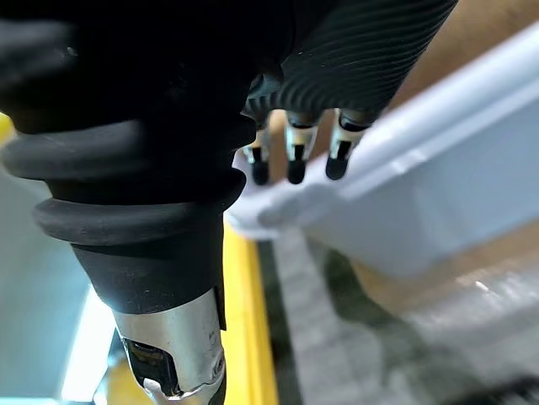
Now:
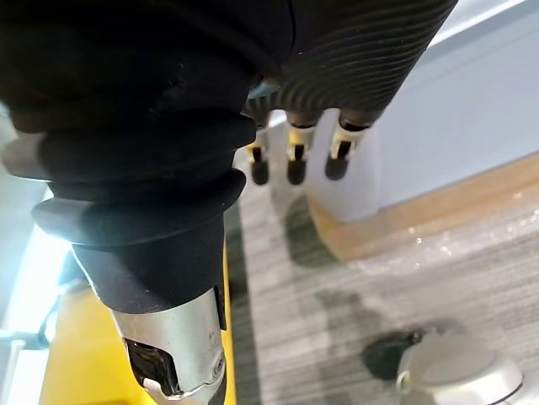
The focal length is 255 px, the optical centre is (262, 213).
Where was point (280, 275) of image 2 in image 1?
[326, 331]
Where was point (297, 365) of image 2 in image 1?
out of view
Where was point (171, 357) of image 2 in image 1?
on the gripper
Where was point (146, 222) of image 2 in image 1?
on the gripper
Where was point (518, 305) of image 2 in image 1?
out of view
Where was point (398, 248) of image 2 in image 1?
[456, 295]
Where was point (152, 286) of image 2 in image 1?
on the gripper
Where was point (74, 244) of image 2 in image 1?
on the gripper
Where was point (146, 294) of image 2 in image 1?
on the gripper
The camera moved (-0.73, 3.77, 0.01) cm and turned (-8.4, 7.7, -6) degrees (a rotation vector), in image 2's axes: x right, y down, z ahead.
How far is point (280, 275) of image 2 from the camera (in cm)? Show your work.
Same point in image 1: (326, 331)
Lens distortion: small
Corrected for the turn = (326, 331) rotated by (8.4, -7.7, 6) degrees = (278, 290)
Disparity in y = 290 − 275 = 15 px
Pixels from centre = 290 − 213 = 77 px
Depth = (focal length × move down − pixels from centre × move ahead) / disparity = (255 × 3.77 − 77 × 0.01) / 15 = (961.35 − 0.77) / 15 = 960.58 / 15 = 64.0 cm
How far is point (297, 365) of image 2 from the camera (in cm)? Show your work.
Same point in image 1: out of view, so can't triangulate
Estimated depth ≈ 55.4 cm
